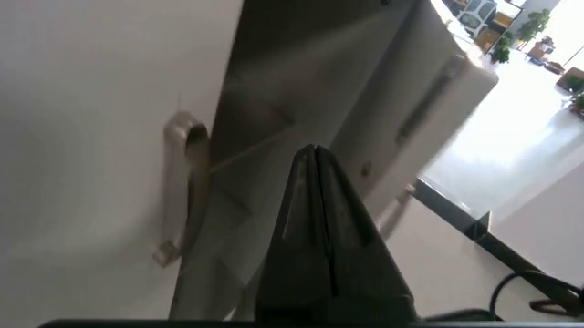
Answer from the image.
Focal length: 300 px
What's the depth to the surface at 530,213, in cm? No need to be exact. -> About 113 cm
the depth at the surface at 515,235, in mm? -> About 1173 mm
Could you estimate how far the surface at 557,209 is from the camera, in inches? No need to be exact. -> About 42 in
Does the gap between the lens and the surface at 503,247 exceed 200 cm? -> No
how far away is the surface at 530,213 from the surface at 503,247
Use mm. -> About 178 mm
